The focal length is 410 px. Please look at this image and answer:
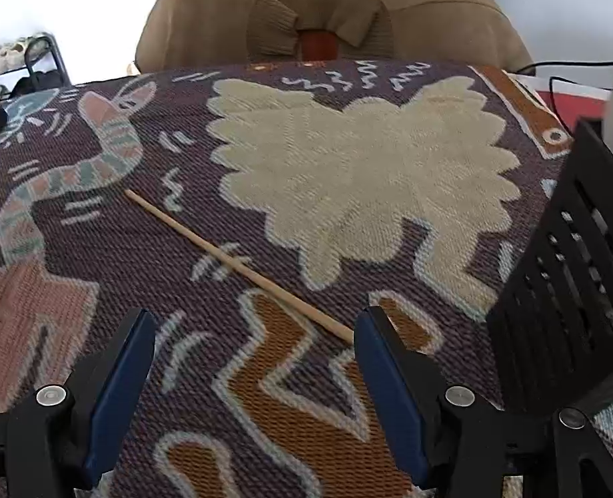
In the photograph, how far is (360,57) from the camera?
51.6 centimetres

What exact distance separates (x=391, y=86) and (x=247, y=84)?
13.7 cm

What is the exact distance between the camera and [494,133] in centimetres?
30.4

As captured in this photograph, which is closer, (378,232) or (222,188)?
(378,232)

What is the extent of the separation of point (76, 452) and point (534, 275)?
16.5cm

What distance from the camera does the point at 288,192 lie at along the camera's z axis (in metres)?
0.27

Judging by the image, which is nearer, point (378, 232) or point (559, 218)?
point (559, 218)

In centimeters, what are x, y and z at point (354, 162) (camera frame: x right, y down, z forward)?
(3.4, -6.1, 28.5)

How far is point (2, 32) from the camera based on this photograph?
1.34 m

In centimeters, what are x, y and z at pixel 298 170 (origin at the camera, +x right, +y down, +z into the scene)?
(-0.5, -5.4, 28.1)

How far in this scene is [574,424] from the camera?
6.8 centimetres

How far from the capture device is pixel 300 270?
0.23m

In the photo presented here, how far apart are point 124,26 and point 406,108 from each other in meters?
1.59

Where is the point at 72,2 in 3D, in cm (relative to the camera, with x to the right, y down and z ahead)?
(-97.0, -103.9, 129.9)

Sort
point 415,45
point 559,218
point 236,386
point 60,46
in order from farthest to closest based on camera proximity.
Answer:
point 60,46
point 415,45
point 236,386
point 559,218

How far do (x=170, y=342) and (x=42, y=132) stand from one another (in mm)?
295

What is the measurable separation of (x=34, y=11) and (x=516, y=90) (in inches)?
75.15

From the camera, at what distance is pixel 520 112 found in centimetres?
32.3

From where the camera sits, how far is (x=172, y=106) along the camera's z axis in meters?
0.35

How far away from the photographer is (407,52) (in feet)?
1.56

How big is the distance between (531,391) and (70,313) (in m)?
0.24

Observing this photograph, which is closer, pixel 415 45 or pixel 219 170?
pixel 219 170

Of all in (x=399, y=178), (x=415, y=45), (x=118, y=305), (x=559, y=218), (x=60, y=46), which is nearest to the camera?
(x=559, y=218)
